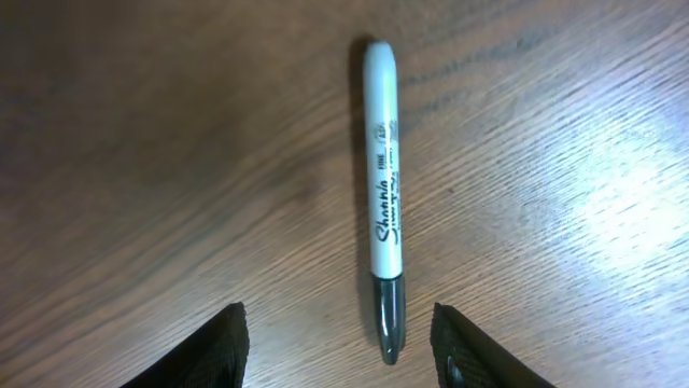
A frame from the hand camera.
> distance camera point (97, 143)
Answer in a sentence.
In camera coordinates, point (97, 143) has a depth of 14.1 cm.
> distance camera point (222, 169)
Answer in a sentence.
In camera coordinates, point (222, 169) has a depth of 14.1 cm.
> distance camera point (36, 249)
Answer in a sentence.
In camera coordinates, point (36, 249) has a depth of 16.2 cm.
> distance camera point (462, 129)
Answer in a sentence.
In camera coordinates, point (462, 129) has a depth of 12.9 cm.
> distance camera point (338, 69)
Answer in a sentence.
In camera coordinates, point (338, 69) has a depth of 12.4 cm.
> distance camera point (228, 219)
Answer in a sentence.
In camera coordinates, point (228, 219) has a depth of 14.9 cm.
